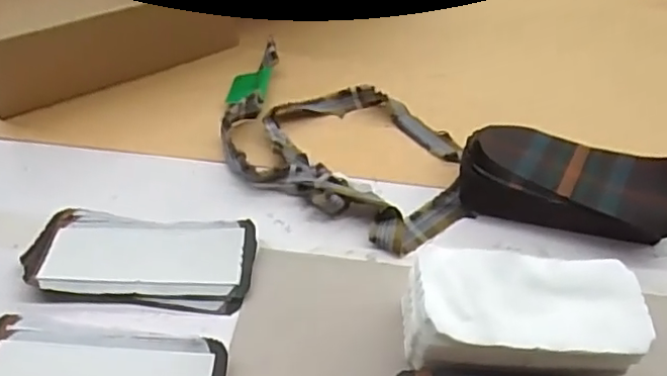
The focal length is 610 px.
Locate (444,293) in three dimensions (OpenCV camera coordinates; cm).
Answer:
(7.1, 6.8, 39.5)

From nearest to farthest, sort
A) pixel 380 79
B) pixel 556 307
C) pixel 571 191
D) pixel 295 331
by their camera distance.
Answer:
pixel 556 307, pixel 295 331, pixel 571 191, pixel 380 79

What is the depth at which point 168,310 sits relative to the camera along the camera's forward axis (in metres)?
0.451

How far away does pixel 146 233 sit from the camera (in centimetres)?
49.4

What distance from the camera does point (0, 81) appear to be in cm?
57.6

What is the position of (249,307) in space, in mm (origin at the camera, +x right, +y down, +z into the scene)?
(-63, 89, 455)

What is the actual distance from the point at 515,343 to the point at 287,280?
0.177m

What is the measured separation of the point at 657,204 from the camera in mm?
484

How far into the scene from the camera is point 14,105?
0.599 meters

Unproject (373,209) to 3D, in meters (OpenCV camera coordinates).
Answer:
(0.034, 0.019, 0.524)

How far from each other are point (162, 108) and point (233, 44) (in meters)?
0.122

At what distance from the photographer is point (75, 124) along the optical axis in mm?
612

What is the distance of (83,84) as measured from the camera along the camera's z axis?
0.639 m

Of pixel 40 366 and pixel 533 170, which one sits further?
pixel 533 170

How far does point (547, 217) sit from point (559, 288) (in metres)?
0.106

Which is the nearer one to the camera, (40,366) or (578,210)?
(40,366)

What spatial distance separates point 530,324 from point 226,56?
0.454 meters

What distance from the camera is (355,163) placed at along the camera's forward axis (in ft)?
1.839

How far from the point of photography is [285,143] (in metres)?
0.553

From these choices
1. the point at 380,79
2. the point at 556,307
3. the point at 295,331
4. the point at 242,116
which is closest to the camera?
the point at 556,307

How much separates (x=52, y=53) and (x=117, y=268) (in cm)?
25.8

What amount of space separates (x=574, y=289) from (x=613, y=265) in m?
0.038

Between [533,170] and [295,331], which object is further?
[533,170]
